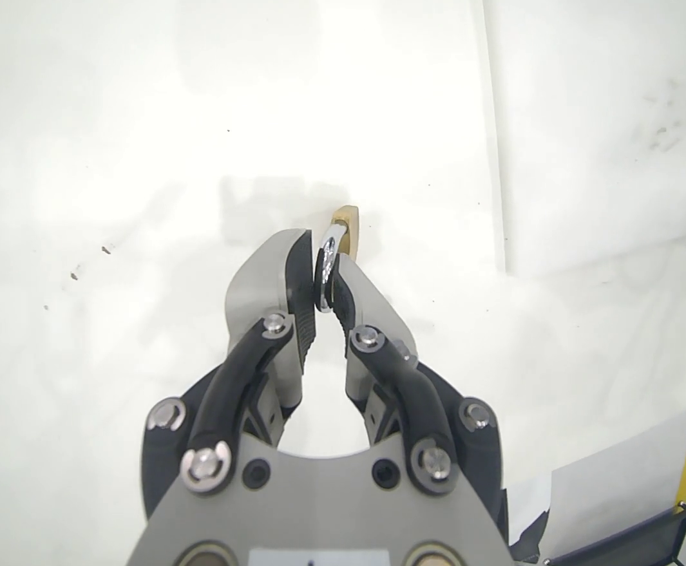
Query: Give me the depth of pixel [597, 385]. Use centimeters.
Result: 24.2 cm.
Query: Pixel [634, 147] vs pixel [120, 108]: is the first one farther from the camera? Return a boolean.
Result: True
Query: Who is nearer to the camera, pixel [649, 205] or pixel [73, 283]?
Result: Pixel [73, 283].
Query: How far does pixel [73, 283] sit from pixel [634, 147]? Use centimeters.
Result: 34.0 cm.
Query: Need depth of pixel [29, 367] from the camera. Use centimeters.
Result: 16.6 cm.
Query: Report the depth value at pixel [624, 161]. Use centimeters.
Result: 18.4 cm.
